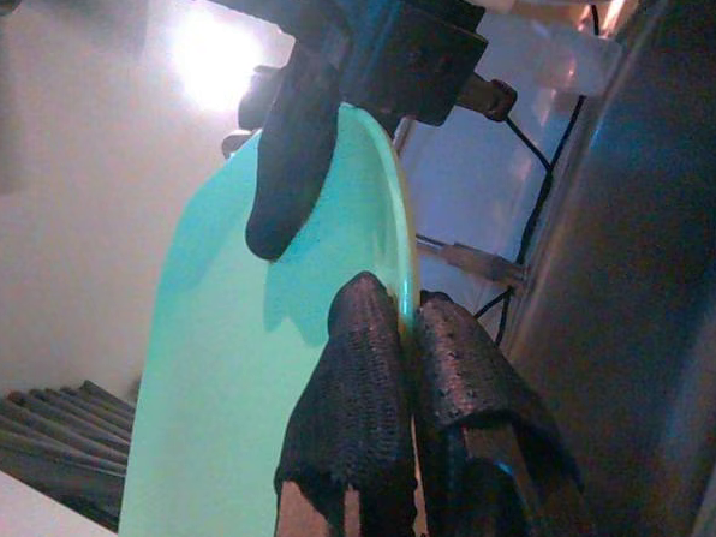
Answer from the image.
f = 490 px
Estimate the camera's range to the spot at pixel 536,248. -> 58.2 cm
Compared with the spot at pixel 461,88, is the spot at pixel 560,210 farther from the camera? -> yes
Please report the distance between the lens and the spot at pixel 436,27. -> 14.8 cm
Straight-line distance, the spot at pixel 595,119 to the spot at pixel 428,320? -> 51.8 cm
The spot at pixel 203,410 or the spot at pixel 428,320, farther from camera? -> the spot at pixel 203,410
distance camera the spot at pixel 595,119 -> 50.8 cm
